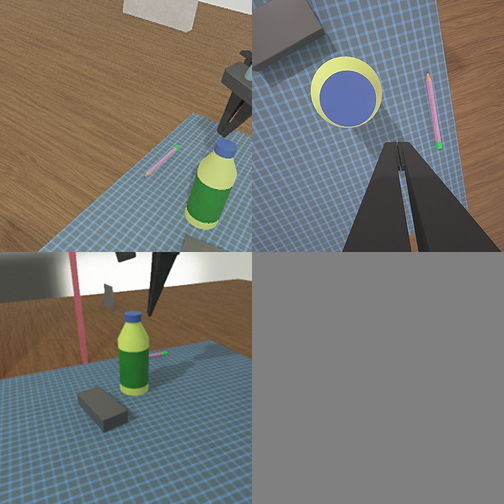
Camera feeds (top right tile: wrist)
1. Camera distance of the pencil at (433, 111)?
25.4cm.
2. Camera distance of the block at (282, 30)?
17.6cm.
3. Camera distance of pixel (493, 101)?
103.4cm.
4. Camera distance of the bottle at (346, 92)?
8.5cm.
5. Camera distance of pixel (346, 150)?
25.2cm.
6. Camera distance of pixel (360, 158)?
26.1cm.
